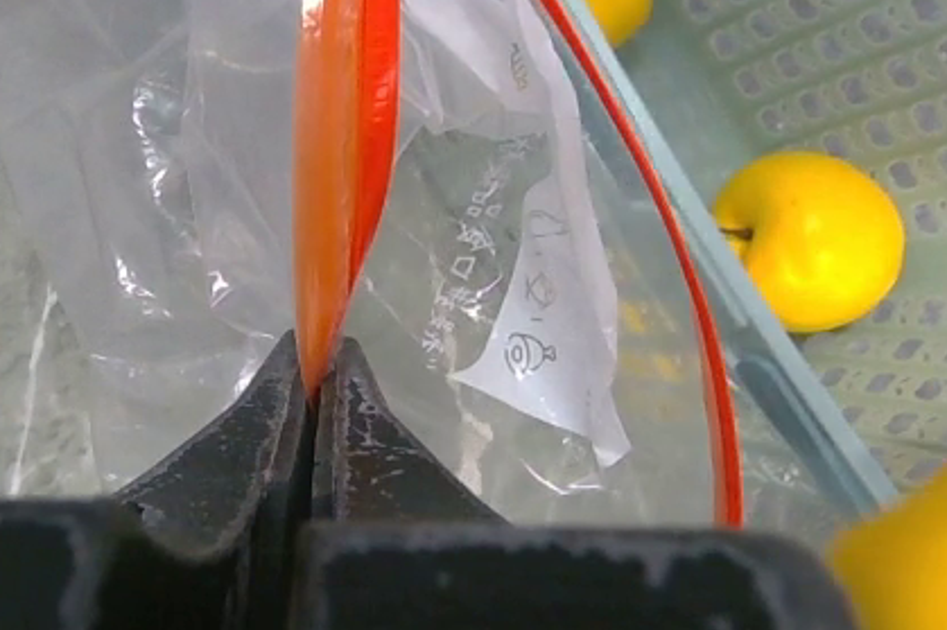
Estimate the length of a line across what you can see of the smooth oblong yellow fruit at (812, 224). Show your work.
True span ≈ 8.0 cm
Edges: (769, 154), (866, 312)
Span in pixels = sqrt((866 - 769)^2 + (312 - 154)^2) = 185 px
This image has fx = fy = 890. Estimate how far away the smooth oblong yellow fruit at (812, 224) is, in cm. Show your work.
Distance from the camera = focal length * true span / span in pixels = 890 * 8.0 / 185 = 38.5 cm
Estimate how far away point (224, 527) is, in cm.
7.3
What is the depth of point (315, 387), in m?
0.117
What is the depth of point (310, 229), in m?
0.112
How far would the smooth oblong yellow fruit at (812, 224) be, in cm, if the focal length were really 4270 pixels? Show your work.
Distance from the camera = focal length * true span / span in pixels = 4270 * 8.0 / 185 = 184.6 cm
